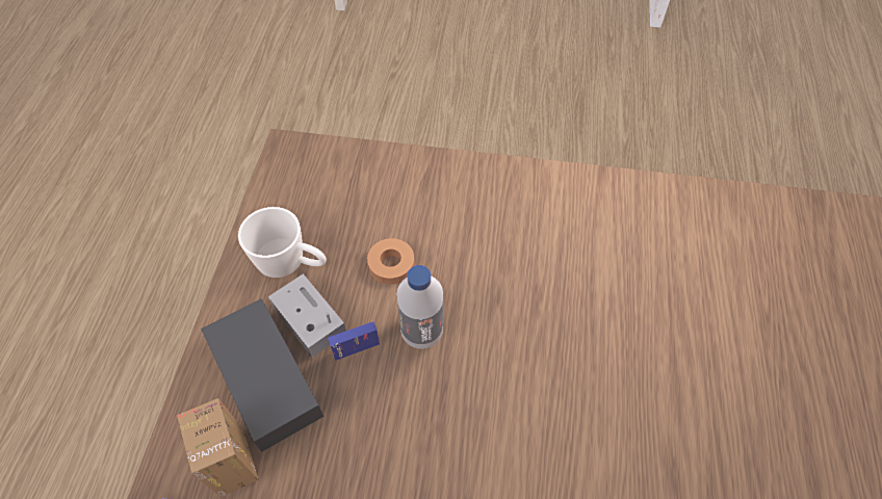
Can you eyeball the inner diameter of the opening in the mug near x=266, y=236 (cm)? 8.3 centimetres
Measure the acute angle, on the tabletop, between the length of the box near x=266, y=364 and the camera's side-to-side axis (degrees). 58°
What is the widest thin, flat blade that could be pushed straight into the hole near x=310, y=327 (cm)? 1.2 centimetres
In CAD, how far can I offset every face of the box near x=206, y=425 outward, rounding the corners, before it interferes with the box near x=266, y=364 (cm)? 0.9 centimetres
